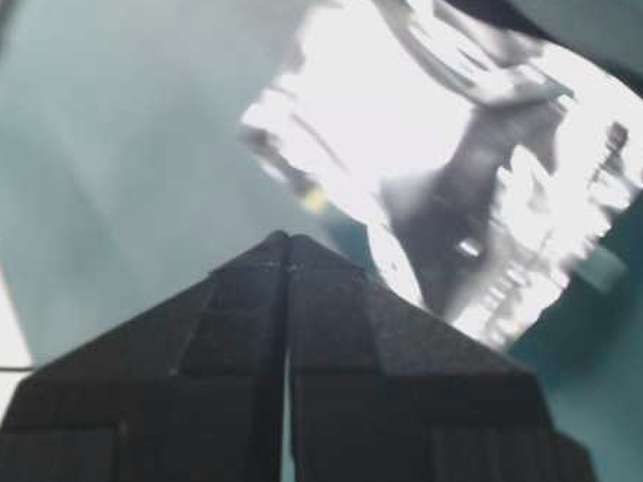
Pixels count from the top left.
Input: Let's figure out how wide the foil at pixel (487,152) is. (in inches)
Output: roughly 3.9in
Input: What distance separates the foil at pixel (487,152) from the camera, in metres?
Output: roughly 0.328m
